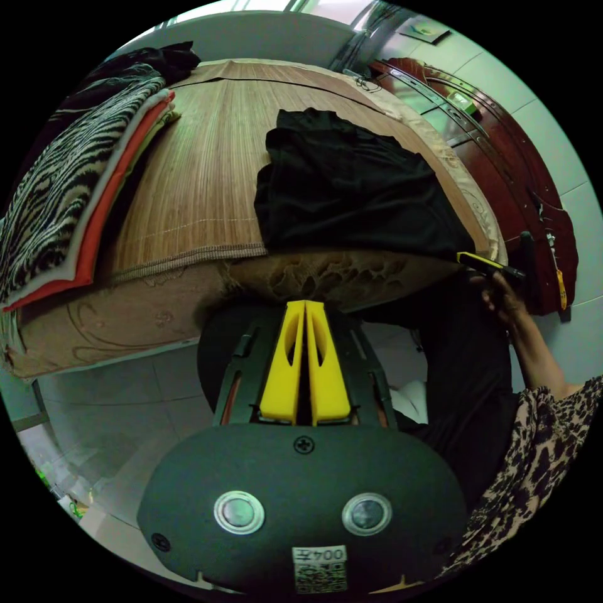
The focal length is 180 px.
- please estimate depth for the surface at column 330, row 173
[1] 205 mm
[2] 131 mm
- [1] 205 mm
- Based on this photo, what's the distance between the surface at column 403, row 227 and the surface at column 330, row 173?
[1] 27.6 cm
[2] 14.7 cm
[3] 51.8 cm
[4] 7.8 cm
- [2] 14.7 cm
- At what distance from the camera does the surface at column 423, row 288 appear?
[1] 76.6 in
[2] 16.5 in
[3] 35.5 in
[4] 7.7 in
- [2] 16.5 in
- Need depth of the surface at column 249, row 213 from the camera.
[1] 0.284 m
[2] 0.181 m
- [2] 0.181 m
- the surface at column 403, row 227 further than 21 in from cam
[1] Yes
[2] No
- [2] No
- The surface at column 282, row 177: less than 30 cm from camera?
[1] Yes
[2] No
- [1] Yes
